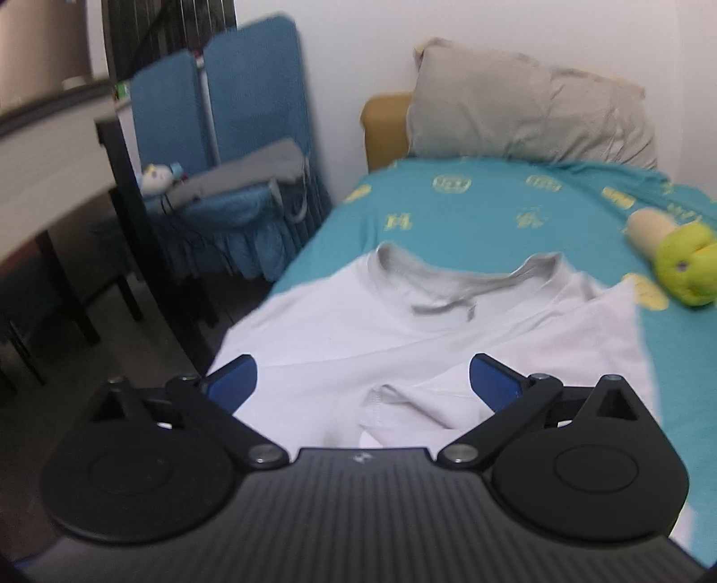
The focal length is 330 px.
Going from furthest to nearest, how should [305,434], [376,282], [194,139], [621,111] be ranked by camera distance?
[194,139]
[621,111]
[376,282]
[305,434]

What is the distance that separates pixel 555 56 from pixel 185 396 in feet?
3.650

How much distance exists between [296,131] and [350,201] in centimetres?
50.9

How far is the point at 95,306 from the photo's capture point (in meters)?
1.220

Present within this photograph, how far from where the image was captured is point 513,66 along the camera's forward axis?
66.9 cm

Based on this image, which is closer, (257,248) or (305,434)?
(305,434)

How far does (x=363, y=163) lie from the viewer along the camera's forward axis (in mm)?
1062

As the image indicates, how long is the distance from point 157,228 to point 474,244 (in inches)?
32.51

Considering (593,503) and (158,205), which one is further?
(158,205)

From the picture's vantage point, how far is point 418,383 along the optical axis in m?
0.252

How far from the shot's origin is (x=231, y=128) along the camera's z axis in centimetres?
102.2

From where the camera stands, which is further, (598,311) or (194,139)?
(194,139)

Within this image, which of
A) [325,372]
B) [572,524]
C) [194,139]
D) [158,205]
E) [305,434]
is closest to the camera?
[572,524]

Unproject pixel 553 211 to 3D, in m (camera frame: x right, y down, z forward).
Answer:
(0.330, -0.113, 0.508)

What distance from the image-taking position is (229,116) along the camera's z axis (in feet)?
3.282

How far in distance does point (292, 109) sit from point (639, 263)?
1.027 m

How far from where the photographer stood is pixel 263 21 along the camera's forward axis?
831 mm

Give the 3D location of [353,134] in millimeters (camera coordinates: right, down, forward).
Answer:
(-35, -460, 1020)

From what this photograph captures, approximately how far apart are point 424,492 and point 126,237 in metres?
0.684

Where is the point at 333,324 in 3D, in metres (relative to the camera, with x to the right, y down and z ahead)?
(-0.030, 0.047, 0.321)

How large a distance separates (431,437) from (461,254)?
271 millimetres

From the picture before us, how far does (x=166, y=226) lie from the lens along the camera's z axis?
2.603ft

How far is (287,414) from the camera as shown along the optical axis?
0.244m
